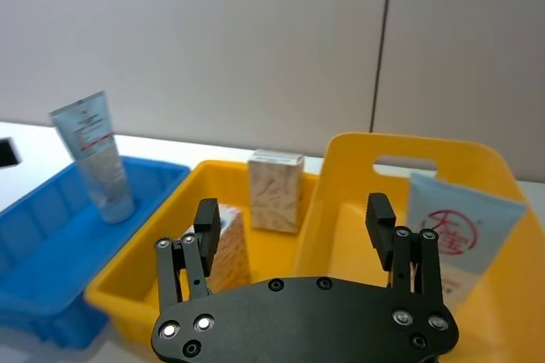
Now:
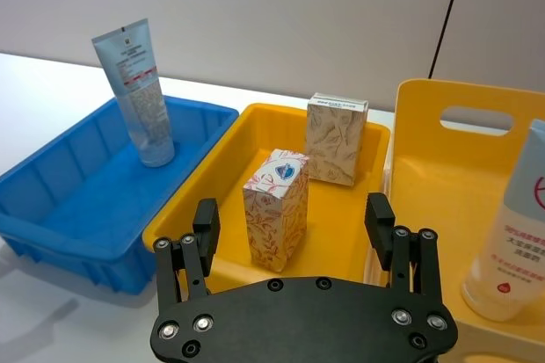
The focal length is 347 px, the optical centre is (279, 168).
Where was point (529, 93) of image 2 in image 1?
[443, 142]
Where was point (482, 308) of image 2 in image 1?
hidden
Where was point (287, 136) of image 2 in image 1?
[237, 189]
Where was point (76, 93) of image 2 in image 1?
[45, 155]
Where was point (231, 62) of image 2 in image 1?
[192, 121]
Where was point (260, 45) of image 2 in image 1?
[217, 105]
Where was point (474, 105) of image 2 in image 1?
[399, 153]
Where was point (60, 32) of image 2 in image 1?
[33, 98]
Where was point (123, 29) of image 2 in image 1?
[80, 102]
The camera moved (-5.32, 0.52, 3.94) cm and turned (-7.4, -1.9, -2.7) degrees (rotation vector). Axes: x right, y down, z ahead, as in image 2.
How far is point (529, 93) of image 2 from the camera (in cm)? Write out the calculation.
In image 1: (443, 142)
Lens distortion: small
Corrected for the turn = (443, 142) rotated by (7.4, 1.9, 2.7) degrees = (462, 104)
Disparity in x = 462 - 529 = -67 px
Pixels from centre = 462 - 279 = 183 px
Depth = (focal length * move right - pixels from centre * move ahead) / disparity = (347 * (-5.32) - 183 * 3.94) / (-67) = (-1846.04 - 721.02) / (-67) = -2567.06 / (-67) = 38.3 cm
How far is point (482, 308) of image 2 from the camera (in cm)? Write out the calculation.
In image 1: hidden, so can't triangulate
Depth ~ 29.8 cm
